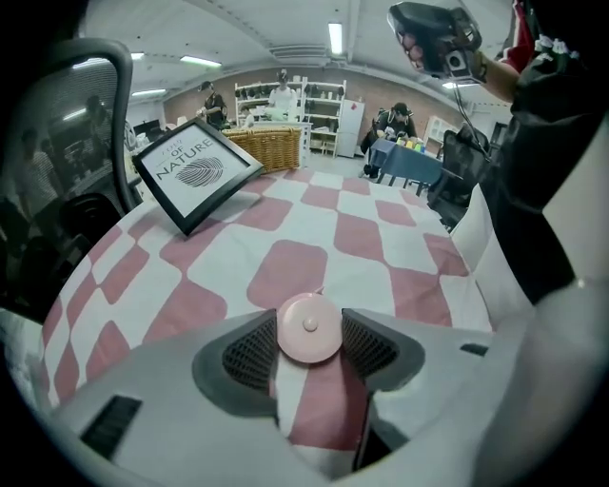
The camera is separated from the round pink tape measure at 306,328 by 10.5 centimeters.
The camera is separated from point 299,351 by 9.8 centimeters.
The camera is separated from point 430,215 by 24.3 centimeters.
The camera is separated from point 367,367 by 7.4 centimeters.
